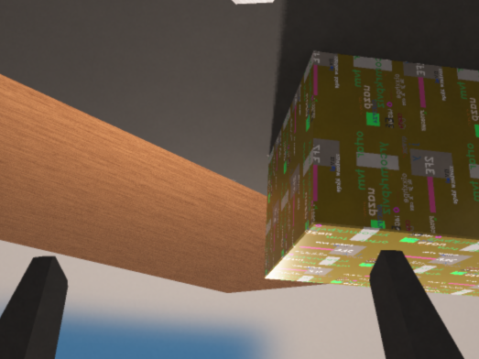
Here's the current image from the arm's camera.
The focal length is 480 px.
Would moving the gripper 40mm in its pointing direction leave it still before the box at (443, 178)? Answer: Yes
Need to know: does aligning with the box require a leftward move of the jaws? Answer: No
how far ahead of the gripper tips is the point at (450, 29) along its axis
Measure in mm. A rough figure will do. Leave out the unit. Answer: 124
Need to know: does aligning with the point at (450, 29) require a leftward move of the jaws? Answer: No
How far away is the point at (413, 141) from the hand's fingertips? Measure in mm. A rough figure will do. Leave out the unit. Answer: 135
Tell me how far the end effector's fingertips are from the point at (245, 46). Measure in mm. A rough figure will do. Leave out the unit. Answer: 141
